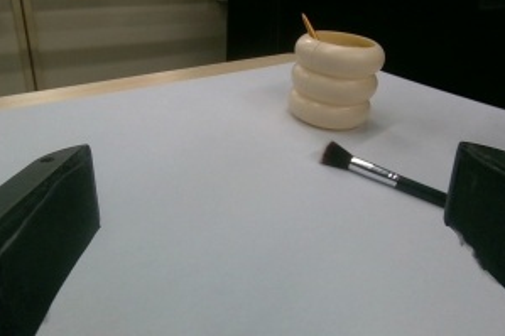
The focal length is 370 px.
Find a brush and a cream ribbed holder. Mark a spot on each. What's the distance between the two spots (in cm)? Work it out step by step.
Brush: pixel (338, 157), depth ≈ 35.6 cm
Cream ribbed holder: pixel (340, 59), depth ≈ 38.9 cm
Offset across the image ≈ 10.3 cm
Depth offset = 38.9 - 35.6 = 3.3 cm
Straight-line distance = √(offset across the image² + depth offset²) = √(10.3² + 3.3²) = 10.8 cm
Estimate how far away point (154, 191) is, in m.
0.299
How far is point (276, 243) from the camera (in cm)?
25.8
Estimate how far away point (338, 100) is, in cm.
40.9
